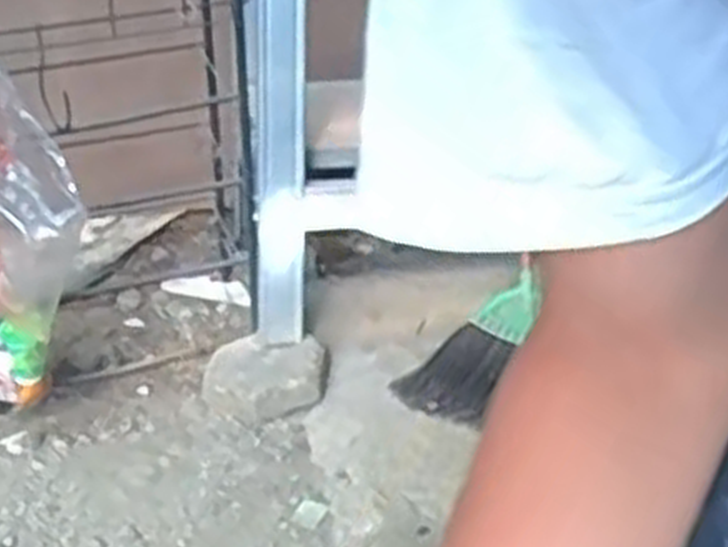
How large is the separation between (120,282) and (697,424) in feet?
6.070

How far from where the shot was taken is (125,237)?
2.228 metres

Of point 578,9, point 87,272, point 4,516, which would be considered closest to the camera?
point 578,9

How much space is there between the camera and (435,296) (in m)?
2.126

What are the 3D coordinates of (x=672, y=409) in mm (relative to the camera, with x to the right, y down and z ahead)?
(97, 43, 377)

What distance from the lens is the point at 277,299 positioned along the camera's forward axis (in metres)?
1.879

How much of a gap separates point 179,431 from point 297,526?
1.015ft

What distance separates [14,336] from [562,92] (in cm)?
142.2

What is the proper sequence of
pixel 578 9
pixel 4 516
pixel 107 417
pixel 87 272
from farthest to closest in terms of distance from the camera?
pixel 87 272, pixel 107 417, pixel 4 516, pixel 578 9

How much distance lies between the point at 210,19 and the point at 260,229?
349 millimetres

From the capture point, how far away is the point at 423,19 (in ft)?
1.066

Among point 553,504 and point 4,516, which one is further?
point 4,516

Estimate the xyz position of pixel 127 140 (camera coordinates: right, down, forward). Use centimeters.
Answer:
(-37.3, -20.9, 184.0)

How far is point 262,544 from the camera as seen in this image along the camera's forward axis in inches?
64.35

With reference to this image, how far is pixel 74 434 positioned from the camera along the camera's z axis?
1.849 metres

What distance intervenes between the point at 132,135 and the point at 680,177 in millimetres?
1570

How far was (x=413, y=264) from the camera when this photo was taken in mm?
2216

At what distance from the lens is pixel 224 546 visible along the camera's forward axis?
1.637 meters

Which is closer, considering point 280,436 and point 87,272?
point 280,436

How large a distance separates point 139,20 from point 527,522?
1461mm

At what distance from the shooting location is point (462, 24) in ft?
1.064

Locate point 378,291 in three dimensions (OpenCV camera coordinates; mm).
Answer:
(27, 32, 2174)

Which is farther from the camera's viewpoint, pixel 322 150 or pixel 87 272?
pixel 87 272
